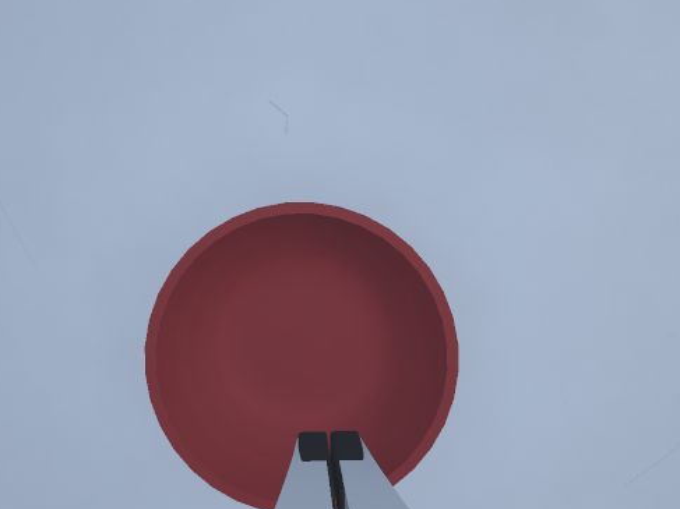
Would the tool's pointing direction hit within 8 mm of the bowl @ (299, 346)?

no

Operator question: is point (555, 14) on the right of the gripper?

yes

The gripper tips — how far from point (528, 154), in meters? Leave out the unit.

0.108

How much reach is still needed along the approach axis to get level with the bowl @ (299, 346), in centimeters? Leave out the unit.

2.2

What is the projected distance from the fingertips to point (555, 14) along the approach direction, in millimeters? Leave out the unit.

27

